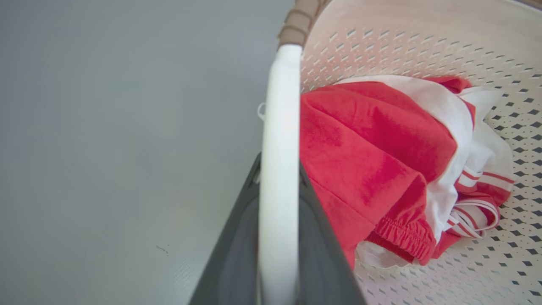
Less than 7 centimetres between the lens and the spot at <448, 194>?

no

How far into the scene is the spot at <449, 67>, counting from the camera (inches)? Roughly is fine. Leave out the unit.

7

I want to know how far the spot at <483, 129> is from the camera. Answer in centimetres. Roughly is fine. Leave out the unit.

19

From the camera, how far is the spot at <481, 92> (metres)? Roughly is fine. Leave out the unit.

0.19

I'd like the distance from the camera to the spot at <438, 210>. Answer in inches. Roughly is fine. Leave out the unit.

7

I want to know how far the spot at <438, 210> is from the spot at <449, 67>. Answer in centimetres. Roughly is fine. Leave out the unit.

13

